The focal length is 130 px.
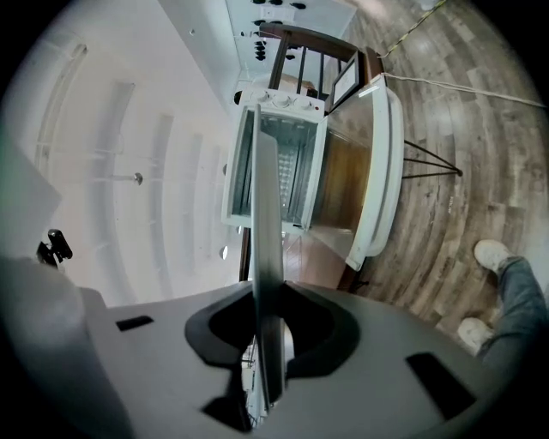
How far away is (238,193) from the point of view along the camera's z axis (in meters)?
0.40

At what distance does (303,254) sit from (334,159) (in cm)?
31.3

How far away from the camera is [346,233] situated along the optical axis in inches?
8.41

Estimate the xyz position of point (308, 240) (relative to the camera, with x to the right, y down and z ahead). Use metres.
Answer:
(0.111, 0.075, 0.407)

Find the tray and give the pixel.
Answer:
(264, 258)

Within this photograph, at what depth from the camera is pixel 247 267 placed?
101.7 cm

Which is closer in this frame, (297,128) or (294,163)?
(297,128)

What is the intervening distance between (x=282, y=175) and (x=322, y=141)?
0.932ft

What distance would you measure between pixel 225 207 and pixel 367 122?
0.38m

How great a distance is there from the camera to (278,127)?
397 millimetres

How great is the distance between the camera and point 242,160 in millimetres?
369

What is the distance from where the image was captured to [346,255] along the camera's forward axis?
20.4 centimetres

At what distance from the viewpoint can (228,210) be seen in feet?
1.18

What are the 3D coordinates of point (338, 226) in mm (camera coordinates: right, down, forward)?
(129, 19, 244)

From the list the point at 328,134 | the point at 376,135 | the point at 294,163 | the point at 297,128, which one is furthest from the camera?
the point at 294,163

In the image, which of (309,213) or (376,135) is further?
(309,213)

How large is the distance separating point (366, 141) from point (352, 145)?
4.2 centimetres

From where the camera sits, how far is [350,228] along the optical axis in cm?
20.7
